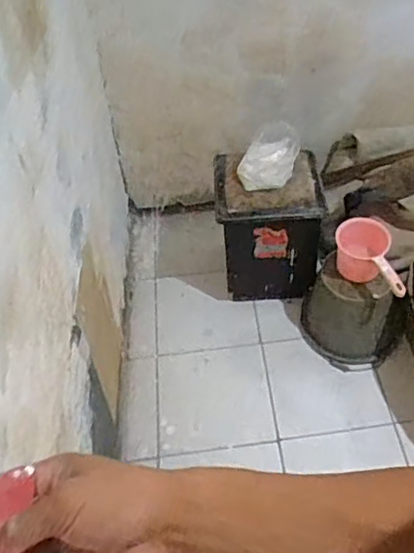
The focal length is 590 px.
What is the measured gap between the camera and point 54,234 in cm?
105.8

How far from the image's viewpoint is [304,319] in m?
1.663

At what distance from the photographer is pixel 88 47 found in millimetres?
1574

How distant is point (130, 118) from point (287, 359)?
33.01 inches

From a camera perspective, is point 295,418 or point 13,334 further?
point 295,418

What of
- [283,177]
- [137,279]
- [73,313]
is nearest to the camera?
[73,313]

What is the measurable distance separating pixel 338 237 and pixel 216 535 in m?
1.188

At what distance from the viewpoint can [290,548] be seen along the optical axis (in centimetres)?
38.1

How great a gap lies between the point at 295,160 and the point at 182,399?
695 mm

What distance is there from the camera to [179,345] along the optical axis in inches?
66.95

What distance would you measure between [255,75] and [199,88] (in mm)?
176

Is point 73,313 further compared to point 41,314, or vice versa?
point 73,313

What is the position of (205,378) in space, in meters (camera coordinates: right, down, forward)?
(-0.003, 0.272, 1.618)

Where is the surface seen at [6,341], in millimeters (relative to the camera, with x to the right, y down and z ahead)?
(-258, 82, 796)

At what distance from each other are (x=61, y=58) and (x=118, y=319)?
27.35 inches

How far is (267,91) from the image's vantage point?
1.826 m

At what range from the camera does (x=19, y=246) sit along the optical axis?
0.894m

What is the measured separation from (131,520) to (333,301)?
1.253 m

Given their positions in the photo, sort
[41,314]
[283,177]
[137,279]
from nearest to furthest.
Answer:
1. [41,314]
2. [283,177]
3. [137,279]

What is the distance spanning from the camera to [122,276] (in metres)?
1.792

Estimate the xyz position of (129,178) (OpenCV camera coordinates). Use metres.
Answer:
(-0.247, -0.313, 1.885)

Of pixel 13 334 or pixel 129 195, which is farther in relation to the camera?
pixel 129 195

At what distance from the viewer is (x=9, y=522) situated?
37.7 centimetres
